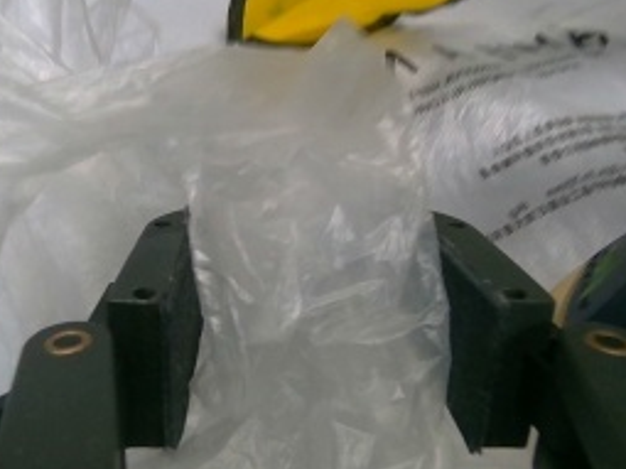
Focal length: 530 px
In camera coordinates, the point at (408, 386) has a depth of 104 mm.
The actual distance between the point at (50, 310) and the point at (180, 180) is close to 56 mm.
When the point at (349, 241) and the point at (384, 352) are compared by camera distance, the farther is the point at (349, 241).
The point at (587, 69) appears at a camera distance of 215 mm.
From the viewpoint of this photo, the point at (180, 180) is 163 mm away.
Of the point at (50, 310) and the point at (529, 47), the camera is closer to the point at (50, 310).
